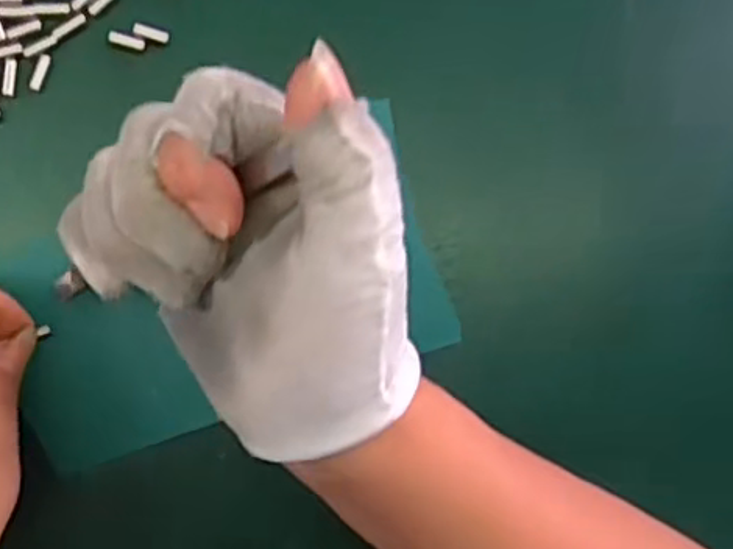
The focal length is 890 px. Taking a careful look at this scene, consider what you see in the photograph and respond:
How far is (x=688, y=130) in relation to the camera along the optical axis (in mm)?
389

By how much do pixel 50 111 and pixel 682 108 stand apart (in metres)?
0.250

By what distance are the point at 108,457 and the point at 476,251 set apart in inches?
7.14

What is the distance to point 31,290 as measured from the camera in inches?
13.40

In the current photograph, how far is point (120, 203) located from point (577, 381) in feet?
0.778

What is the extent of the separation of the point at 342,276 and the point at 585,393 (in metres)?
0.212

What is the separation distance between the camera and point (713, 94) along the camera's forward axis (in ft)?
1.262

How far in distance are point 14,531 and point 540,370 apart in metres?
0.240

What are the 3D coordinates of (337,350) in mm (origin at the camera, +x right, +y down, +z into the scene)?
(-8, 21, 248)

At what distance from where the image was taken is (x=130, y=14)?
0.345 metres

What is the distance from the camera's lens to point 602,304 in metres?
0.407

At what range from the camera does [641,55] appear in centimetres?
38.6

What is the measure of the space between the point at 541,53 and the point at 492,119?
3.1cm

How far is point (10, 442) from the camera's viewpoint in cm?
30.0

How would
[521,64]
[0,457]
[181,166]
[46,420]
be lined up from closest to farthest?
[181,166] < [0,457] < [46,420] < [521,64]

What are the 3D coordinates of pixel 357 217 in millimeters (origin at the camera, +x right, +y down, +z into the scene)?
(-3, -14, 232)

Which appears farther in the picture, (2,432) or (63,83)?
(63,83)

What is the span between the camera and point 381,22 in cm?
38.0

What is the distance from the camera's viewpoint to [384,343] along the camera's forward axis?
0.252 metres

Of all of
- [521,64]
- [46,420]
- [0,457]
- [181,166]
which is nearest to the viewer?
[181,166]

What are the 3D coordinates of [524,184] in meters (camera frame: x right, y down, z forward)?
(0.066, -0.036, 0.398)

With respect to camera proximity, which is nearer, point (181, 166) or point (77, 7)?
point (181, 166)

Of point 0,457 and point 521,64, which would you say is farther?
point 521,64
